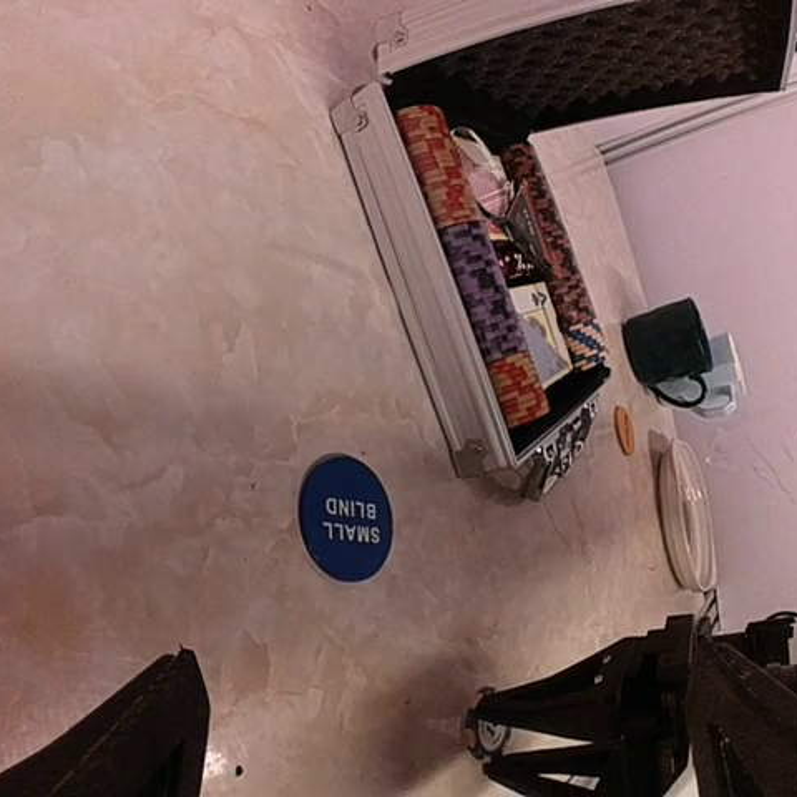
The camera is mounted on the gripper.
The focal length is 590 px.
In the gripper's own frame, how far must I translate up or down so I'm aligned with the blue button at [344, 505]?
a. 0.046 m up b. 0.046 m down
b.
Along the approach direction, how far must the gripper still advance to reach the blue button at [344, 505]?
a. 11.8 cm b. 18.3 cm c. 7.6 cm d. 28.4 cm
a.
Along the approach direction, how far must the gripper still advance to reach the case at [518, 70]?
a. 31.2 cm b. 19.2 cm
a.
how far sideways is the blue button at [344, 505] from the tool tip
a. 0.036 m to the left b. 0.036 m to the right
a.
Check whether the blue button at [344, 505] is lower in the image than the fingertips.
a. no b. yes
a.
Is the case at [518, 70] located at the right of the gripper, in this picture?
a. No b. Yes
b.
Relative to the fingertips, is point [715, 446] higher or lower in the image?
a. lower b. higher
b.
